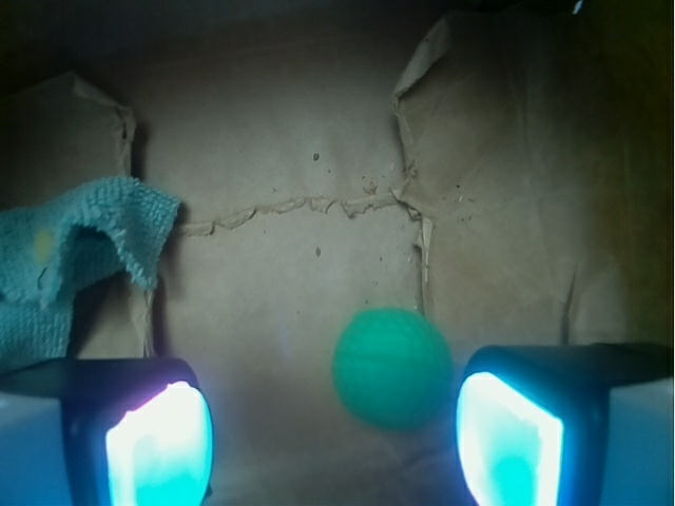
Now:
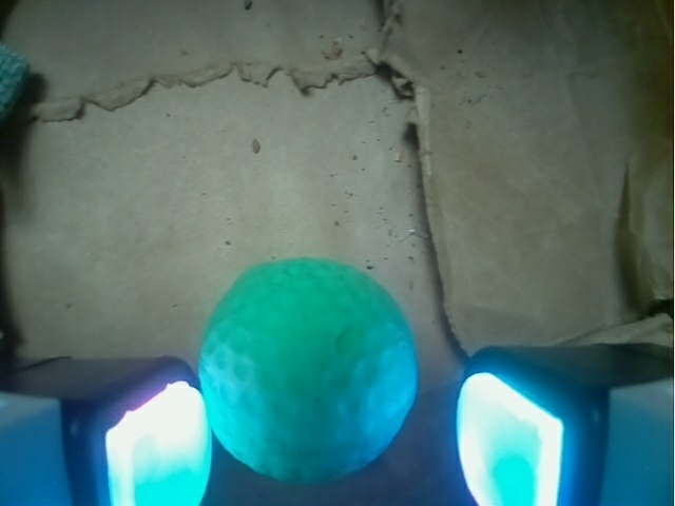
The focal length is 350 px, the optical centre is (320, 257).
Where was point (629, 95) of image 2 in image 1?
[584, 216]
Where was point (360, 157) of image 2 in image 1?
[384, 258]
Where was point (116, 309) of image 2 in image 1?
[232, 350]
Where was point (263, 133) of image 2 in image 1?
[322, 243]
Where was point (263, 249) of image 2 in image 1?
[320, 317]
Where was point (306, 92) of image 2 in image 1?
[351, 216]
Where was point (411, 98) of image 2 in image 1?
[420, 222]
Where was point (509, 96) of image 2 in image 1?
[492, 216]
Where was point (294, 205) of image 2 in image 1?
[340, 289]
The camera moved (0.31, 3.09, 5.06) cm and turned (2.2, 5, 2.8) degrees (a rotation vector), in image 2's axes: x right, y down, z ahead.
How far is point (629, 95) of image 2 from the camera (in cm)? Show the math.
Match in image 1: (584, 216)
Lens distortion: too large to triangulate
Depth ≈ 8.9 cm
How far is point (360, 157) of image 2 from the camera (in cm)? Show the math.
Match in image 1: (384, 258)
Lens distortion: small
Without the rotation = (384, 258) rotated by (-2.2, -5, -2.8) degrees = (353, 269)
Shift in y = 269 − 157 = 112 px
Pixels from centre = 269 − 257 = 12 px
Depth = (focal length × move down − pixels from centre × move ahead) / shift = (350 × 3.09 − 12 × 5.06) / 112 = (1081.5 − 60.72) / 112 = 1020.78 / 112 = 9.1 cm
